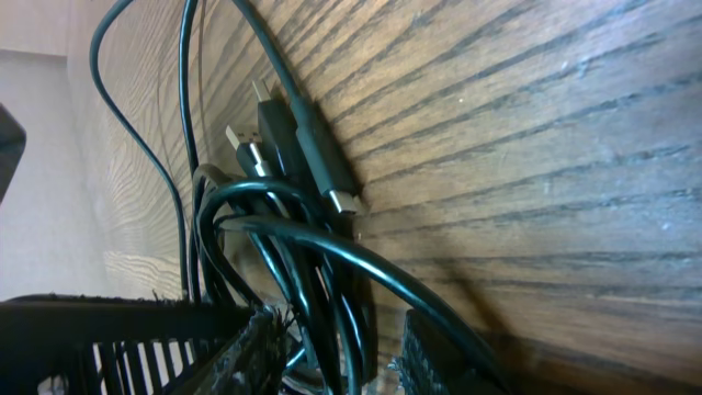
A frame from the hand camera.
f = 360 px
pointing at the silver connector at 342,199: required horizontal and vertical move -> Left: 1 millimetre, then up: 28 millimetres
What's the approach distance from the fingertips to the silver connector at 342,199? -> Approximately 20 millimetres
